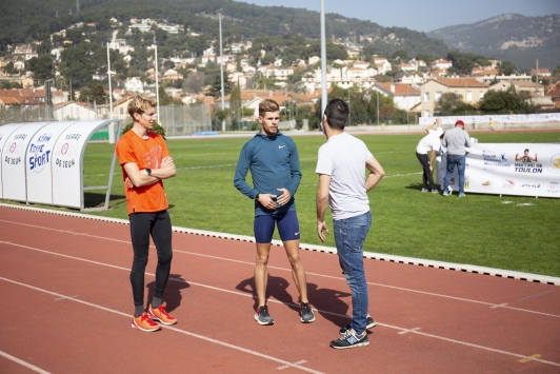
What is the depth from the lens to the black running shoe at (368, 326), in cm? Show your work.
Edge pixels: (339, 332), (374, 321)
Real span parallel to the image plane ≈ 35.2 cm
Span in the image = √((374 − 339)² + (332 − 321)²) = 37 px
Focal length ≈ 730 px
Distance = focal length × real span ÷ span in the image = 730 × 35.2 ÷ 37 = 694.5 cm
